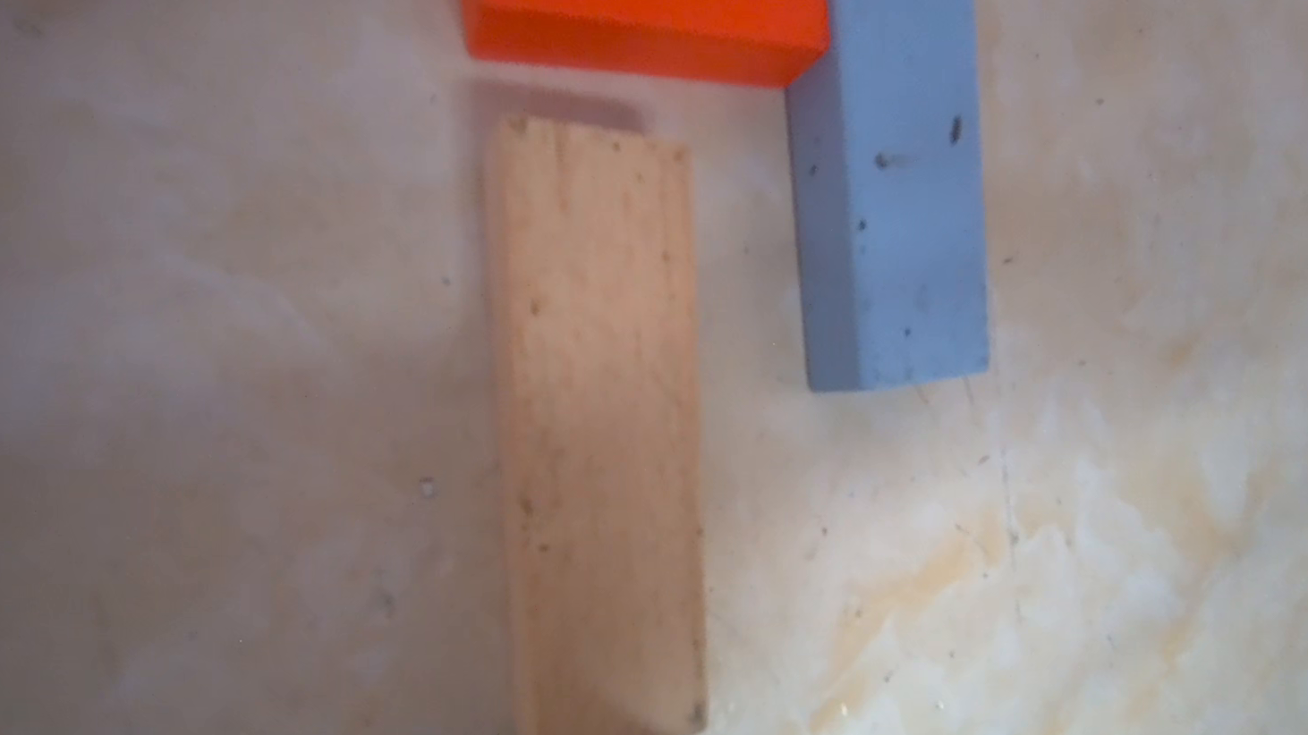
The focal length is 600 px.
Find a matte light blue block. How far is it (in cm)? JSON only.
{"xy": [890, 177], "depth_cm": 9.2}
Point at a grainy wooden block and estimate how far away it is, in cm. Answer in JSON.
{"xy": [601, 445], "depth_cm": 7.6}
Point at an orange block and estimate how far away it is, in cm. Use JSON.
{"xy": [640, 0], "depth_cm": 7.5}
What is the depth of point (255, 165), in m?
0.07
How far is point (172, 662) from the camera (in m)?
0.07
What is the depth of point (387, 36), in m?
0.07
